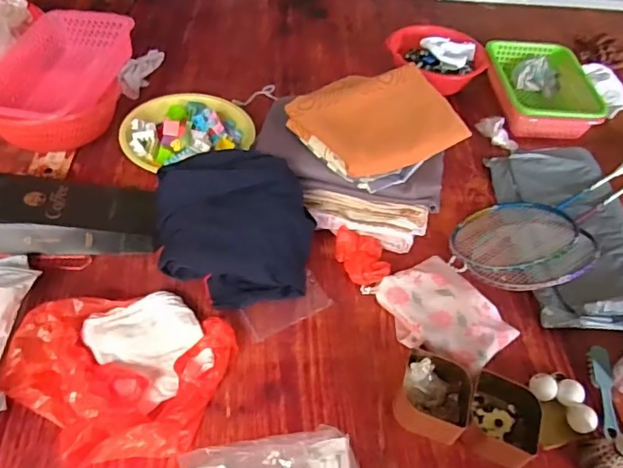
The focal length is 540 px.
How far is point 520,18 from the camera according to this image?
1.65 m

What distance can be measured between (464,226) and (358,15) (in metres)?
0.80

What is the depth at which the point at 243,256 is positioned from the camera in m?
0.81

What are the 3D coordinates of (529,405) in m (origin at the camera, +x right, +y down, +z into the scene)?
(0.308, 0.242, 0.768)

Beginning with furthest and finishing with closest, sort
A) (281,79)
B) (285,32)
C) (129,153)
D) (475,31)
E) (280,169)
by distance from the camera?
(475,31)
(285,32)
(281,79)
(129,153)
(280,169)

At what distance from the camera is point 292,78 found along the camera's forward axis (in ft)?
4.32

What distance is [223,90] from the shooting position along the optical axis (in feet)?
4.22

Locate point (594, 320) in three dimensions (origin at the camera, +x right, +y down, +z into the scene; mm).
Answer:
(465, 143, 895)

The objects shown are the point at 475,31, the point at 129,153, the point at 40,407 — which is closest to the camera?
the point at 40,407

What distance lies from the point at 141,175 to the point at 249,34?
1.915 feet

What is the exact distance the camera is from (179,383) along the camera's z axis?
0.75 m

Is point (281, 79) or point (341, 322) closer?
point (341, 322)

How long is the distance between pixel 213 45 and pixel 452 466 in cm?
111.7

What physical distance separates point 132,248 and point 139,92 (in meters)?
0.45

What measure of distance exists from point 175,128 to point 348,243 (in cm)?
40.8

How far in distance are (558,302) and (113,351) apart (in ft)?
2.32

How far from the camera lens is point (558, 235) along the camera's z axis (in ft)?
3.24

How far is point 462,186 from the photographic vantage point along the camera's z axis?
1.08m

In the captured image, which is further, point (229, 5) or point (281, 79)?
point (229, 5)

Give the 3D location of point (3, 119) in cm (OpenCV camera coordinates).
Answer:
(-55.1, -20.5, 97.4)

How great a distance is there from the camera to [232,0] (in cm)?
152.6

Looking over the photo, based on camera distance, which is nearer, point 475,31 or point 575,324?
point 575,324

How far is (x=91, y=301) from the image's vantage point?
79.6 centimetres
